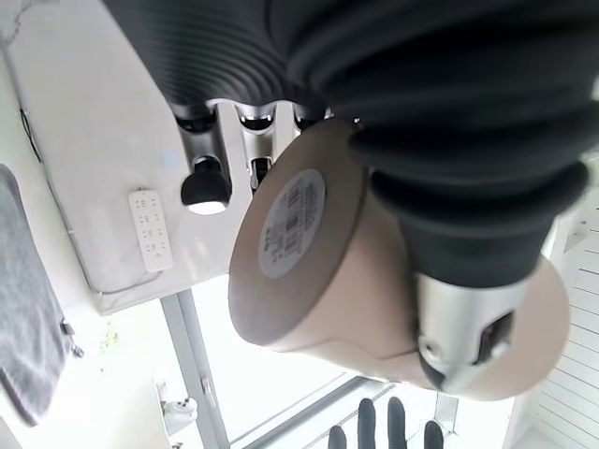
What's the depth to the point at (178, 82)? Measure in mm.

85 millimeters

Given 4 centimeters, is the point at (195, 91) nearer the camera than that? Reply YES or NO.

NO

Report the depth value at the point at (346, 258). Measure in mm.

79 millimeters

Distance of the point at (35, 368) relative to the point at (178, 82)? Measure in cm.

41.1 centimeters

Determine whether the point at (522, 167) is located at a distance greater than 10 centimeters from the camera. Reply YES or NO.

NO

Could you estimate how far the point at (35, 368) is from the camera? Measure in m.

0.330 meters

